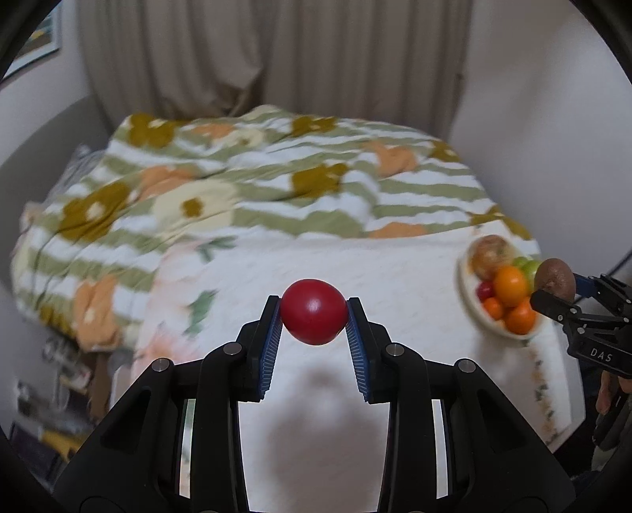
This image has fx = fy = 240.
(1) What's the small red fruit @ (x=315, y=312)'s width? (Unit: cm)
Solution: 3.1 cm.
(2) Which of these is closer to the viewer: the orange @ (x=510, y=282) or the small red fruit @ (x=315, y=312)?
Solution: The small red fruit.
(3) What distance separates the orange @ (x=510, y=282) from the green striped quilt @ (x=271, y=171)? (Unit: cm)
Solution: 71.7 cm.
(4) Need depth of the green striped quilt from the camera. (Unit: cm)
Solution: 76.5 cm.
